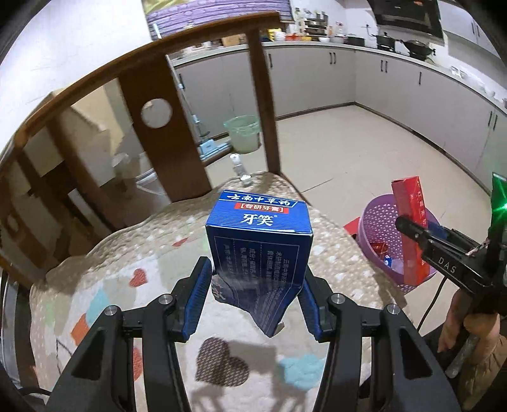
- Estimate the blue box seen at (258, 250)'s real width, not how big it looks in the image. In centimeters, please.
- 4.6 centimeters
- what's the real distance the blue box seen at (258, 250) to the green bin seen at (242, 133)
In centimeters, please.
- 127.6 centimeters
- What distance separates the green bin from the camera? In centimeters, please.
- 123.8 centimeters
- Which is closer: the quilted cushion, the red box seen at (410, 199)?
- the red box
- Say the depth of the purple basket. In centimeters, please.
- 41.1 centimeters
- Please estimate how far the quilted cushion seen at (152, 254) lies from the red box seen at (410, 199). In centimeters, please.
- 42.4 centimeters
